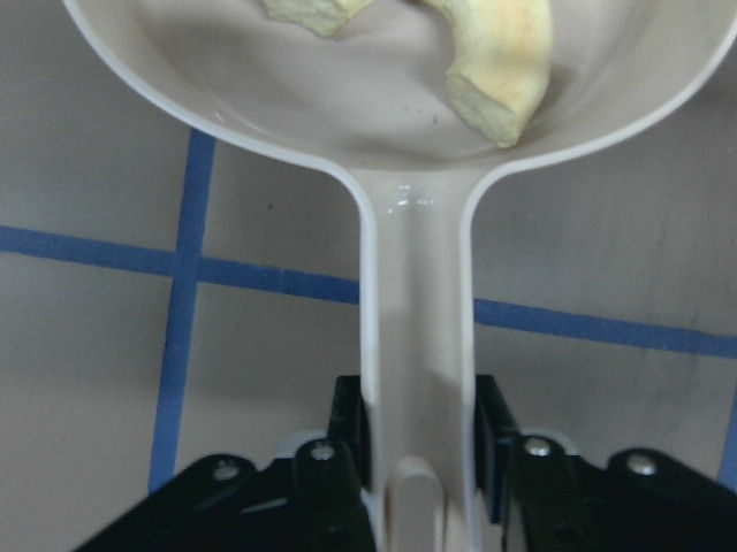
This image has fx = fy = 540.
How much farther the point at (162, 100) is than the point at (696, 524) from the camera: 2.6 in.
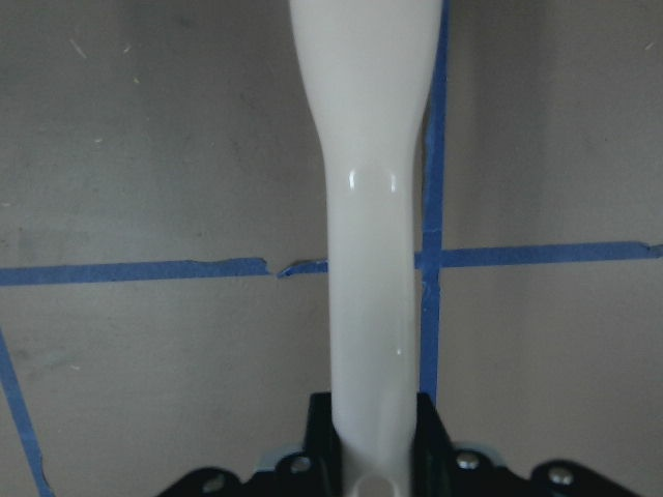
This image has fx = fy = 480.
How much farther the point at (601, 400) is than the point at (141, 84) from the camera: 2.3 in.
